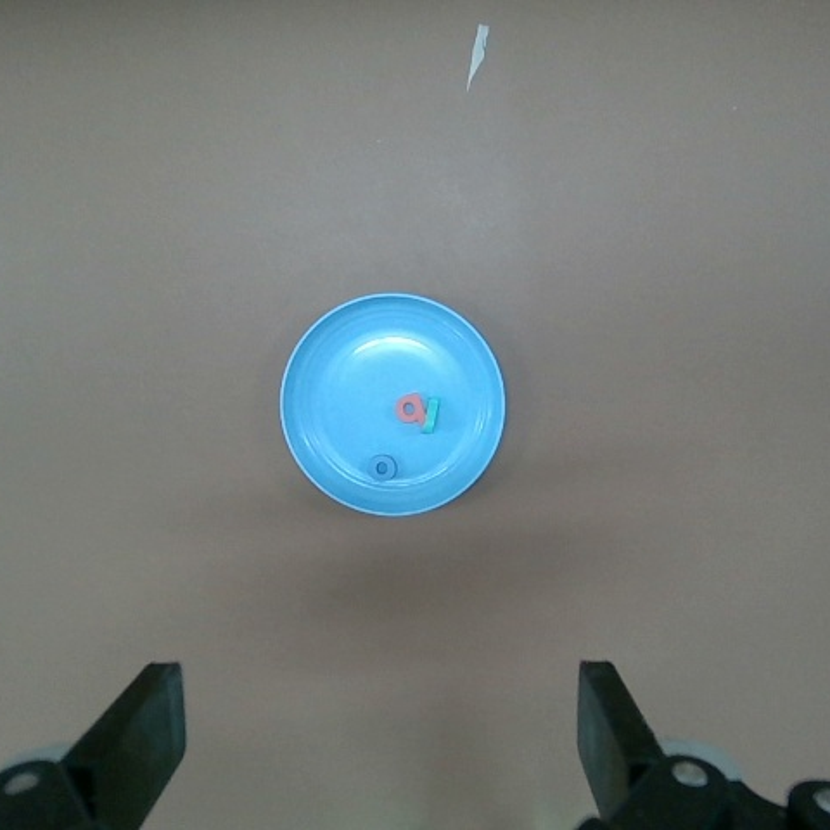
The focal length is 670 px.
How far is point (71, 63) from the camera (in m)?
0.568
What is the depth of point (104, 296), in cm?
59.8
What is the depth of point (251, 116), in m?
0.575
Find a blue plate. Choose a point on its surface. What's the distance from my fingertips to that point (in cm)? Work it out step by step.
Where the fingertips would meet: at (383, 675), depth ≈ 16.4 cm
Blue plate: at (391, 384), depth ≈ 60.7 cm
Forward = object depth - fingertip depth = 60.7 - 16.4 = 44.3 cm
Right of the fingertips ≈ -2.0 cm
Down from the fingertips ≈ -9.6 cm
Total distance = √(forward² + right² + down²) = √(44.3² + (-2.0)² + (-9.6)²) = 45.4 cm
